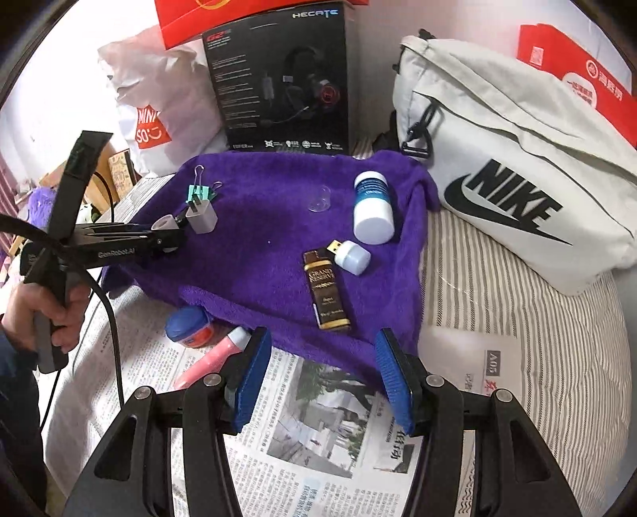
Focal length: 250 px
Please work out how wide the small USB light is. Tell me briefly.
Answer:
roughly 2.3 cm
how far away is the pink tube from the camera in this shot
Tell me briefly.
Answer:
The pink tube sits about 16.0 cm away.
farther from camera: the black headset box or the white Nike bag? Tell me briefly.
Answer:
The black headset box is further away.
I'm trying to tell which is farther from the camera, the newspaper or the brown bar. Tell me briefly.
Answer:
The brown bar is deeper.
